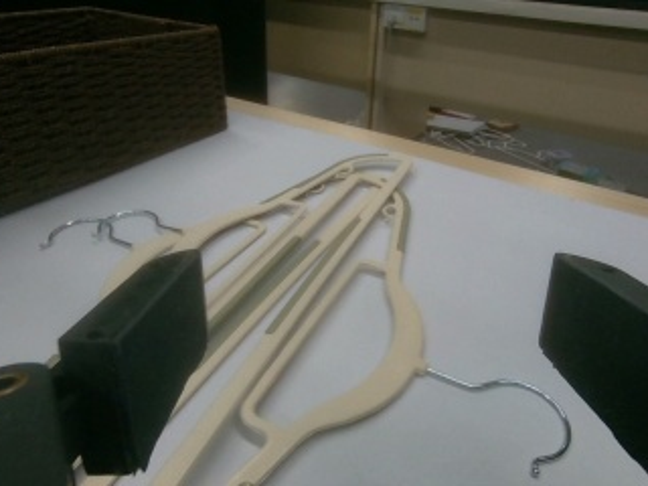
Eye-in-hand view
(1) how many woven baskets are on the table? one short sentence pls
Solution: There is one woven basket on the table.
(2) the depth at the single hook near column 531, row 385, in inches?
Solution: 9.3
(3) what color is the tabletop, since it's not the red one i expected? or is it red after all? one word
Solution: White
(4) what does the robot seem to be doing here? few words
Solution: Picking up clothes hangers
